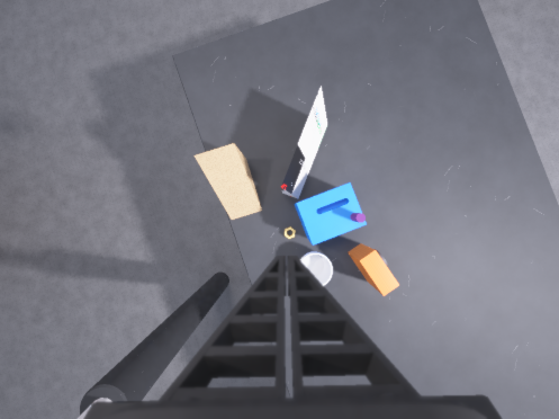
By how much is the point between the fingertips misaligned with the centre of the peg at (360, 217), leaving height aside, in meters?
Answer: 0.108
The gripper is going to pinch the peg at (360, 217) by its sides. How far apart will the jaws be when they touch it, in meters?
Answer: 0.014
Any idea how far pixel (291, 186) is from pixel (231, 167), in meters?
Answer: 0.102
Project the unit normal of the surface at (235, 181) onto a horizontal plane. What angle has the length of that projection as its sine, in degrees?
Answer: 43
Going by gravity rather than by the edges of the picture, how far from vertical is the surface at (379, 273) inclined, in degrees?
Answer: 90
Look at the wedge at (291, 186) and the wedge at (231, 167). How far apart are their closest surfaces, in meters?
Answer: 0.047
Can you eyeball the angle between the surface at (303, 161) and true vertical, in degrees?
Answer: 17
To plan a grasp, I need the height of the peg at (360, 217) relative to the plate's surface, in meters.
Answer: 0.028
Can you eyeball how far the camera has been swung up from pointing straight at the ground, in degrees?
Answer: 2
